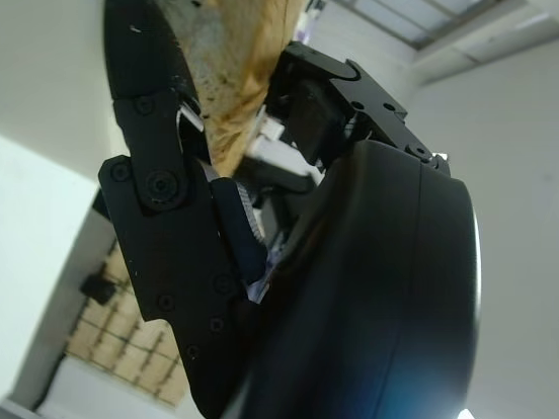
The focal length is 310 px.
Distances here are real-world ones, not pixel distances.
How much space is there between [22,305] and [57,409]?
385.0 cm

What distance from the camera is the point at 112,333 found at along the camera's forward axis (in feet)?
10.41

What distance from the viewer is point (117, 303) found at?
3.13m

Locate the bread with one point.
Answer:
[228,63]

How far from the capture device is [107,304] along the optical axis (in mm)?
3115

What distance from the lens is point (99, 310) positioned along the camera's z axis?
314.5cm

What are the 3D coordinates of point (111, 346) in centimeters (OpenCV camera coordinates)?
(-181.0, 148.3, 319.6)

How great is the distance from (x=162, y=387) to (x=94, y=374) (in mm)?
756

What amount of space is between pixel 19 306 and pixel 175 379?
3212 millimetres

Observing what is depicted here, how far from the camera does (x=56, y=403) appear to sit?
10.208 ft

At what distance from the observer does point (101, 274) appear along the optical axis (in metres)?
3.05

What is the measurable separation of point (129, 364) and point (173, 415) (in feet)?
2.33

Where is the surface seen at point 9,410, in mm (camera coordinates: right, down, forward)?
(-1148, 857, 1203)

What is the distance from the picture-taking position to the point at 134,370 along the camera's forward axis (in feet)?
10.51

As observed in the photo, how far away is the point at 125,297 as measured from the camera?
10.223ft
